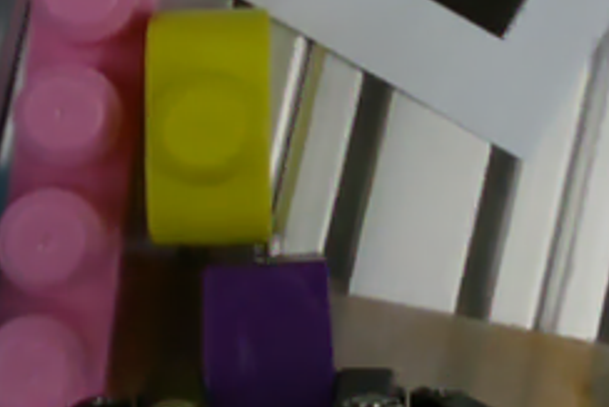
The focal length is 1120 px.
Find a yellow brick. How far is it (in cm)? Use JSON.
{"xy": [208, 48], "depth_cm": 28.0}
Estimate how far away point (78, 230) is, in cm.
27.4
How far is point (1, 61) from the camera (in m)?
0.315
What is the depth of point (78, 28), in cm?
27.8
